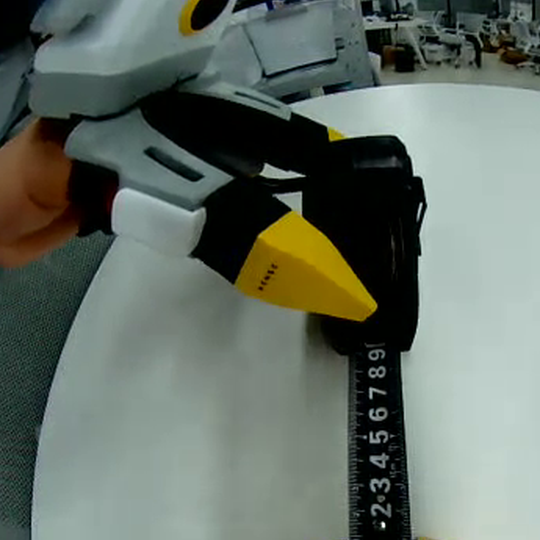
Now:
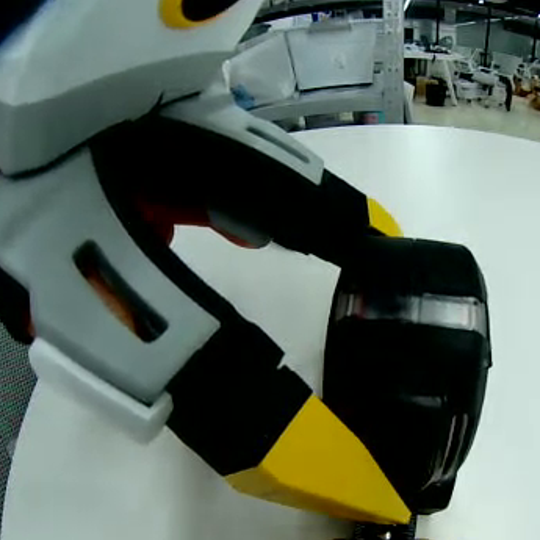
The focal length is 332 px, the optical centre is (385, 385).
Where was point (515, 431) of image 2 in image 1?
[485, 286]
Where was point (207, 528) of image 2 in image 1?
[230, 401]
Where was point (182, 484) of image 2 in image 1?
[207, 373]
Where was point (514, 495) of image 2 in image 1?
[491, 333]
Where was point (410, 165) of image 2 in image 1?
[378, 117]
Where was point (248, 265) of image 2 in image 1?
hidden
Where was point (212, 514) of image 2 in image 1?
[234, 388]
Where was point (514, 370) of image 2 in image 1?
[478, 245]
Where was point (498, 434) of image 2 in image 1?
[470, 289]
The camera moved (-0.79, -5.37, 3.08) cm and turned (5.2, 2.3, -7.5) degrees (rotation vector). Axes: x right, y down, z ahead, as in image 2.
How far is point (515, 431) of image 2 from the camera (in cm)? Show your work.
Same point in image 1: (485, 286)
Lens distortion: too large to triangulate
Depth by eye ≈ 14.9 cm
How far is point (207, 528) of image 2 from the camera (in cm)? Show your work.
Same point in image 1: (230, 401)
Lens distortion: too large to triangulate
Depth by eye ≈ 12.6 cm
